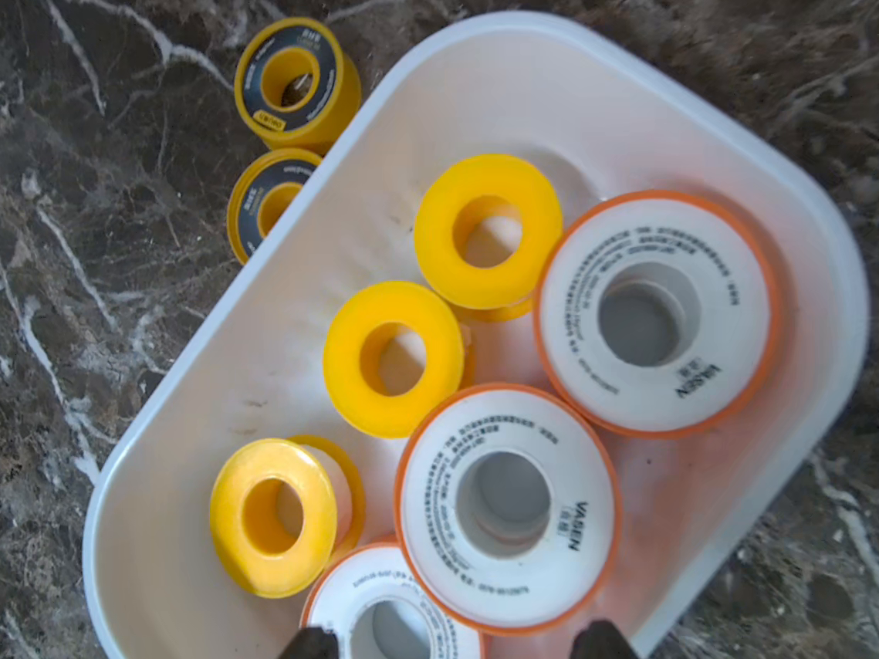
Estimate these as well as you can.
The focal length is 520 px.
- If the sealing tape spool at [505, 478] were pushed straight away from the yellow spool at [295, 54], which way would it move from the camera's view, left or right?
- Right.
- Suppose the yellow spool at [295, 54] and the sealing tape spool at [505, 478] trade spots. Would the yellow spool at [295, 54] then be the one farther right in the image?
- Yes.
